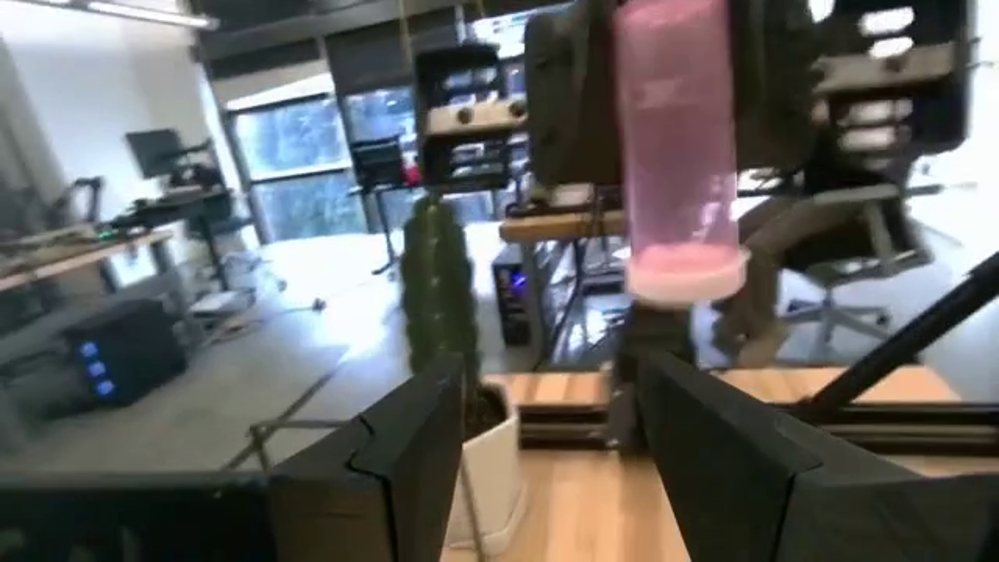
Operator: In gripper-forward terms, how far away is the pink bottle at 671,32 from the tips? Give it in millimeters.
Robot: Estimated 6 millimeters.
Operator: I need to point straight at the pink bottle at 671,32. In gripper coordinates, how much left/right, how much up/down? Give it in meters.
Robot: You'd move 0.021 meters to the right and 0.068 meters up.
